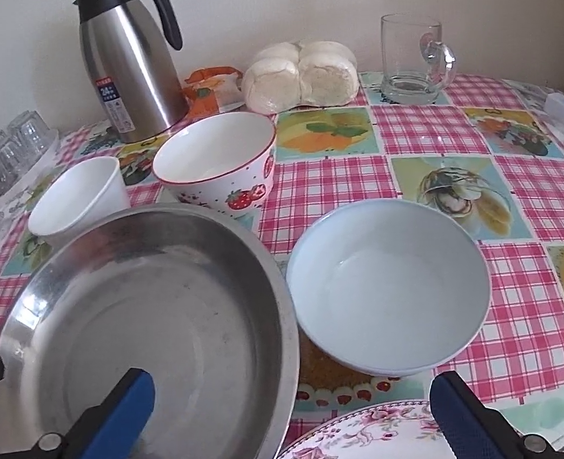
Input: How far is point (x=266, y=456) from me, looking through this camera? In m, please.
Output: About 0.113 m
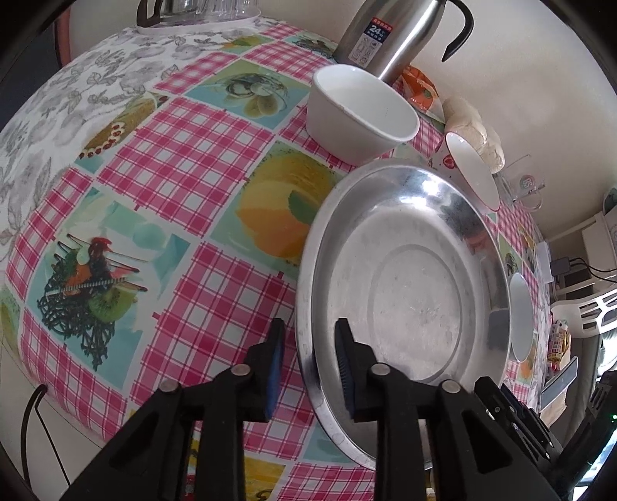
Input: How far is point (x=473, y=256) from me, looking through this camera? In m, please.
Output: About 0.196 m
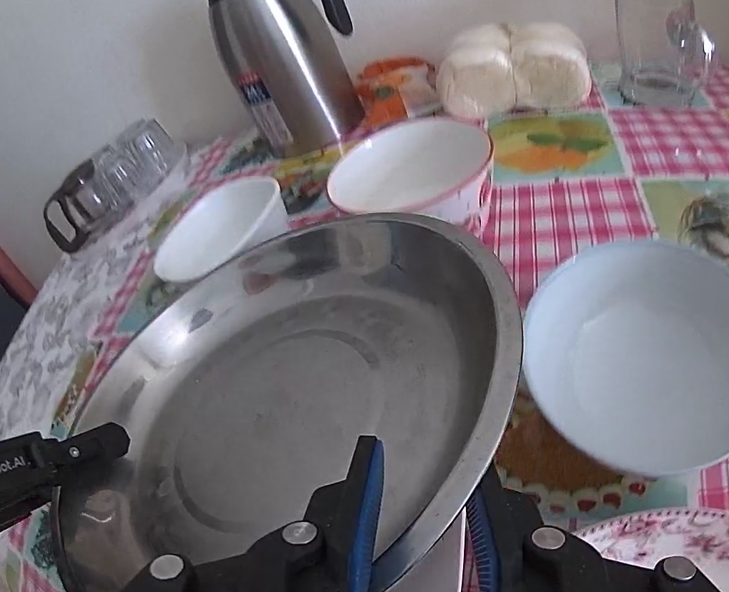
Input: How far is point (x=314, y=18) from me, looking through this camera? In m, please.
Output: About 0.413 m
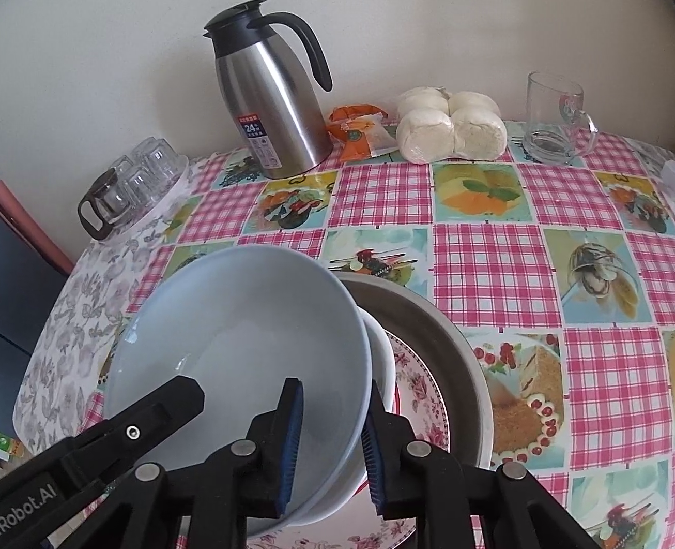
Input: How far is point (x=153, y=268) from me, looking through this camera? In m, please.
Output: About 0.437 m
